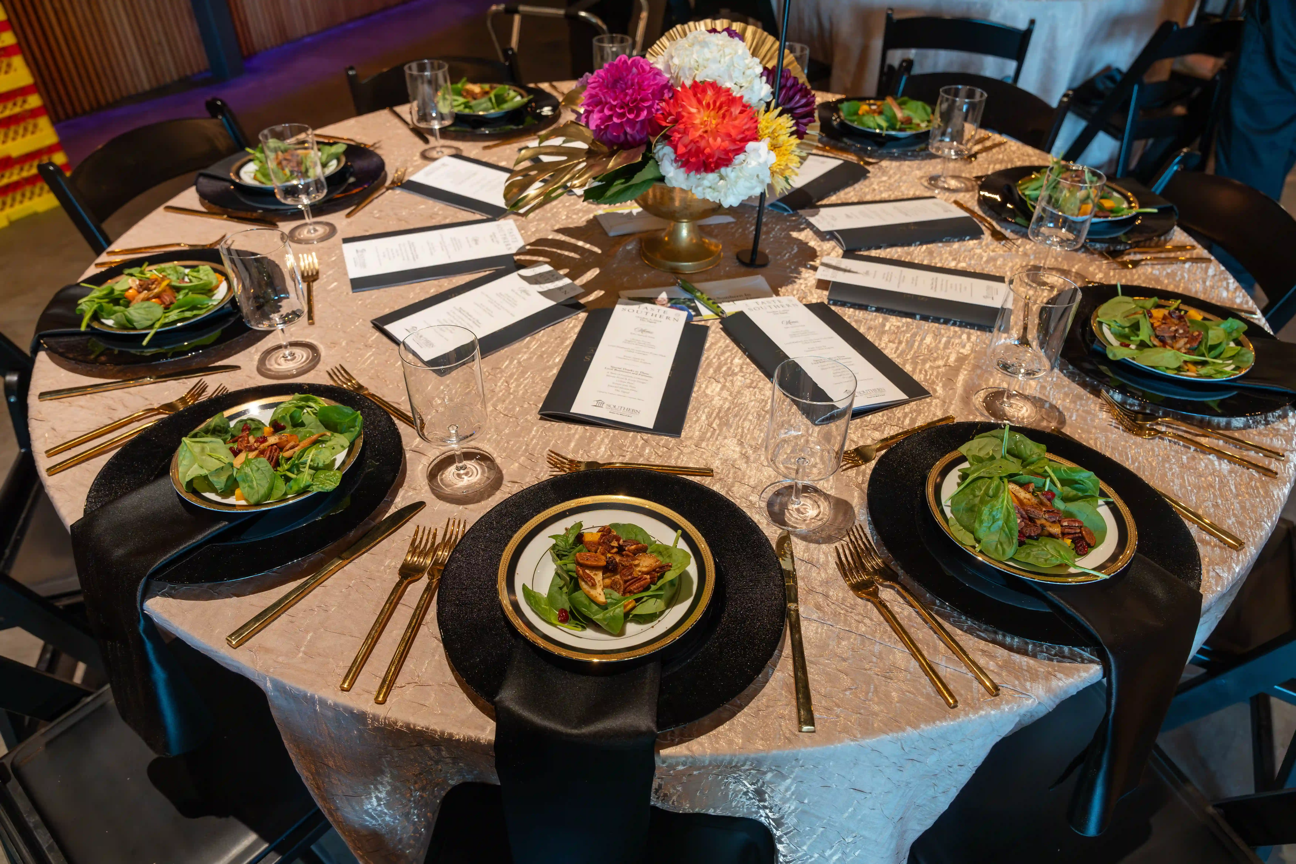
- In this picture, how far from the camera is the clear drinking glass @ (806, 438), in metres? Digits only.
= 0.946
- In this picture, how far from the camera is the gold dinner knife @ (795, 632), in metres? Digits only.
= 0.854
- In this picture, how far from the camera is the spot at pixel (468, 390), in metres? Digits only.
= 0.995
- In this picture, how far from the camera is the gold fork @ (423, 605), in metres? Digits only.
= 0.877
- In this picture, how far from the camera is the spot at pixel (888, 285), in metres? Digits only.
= 1.344
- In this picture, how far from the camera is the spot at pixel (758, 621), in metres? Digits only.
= 0.842
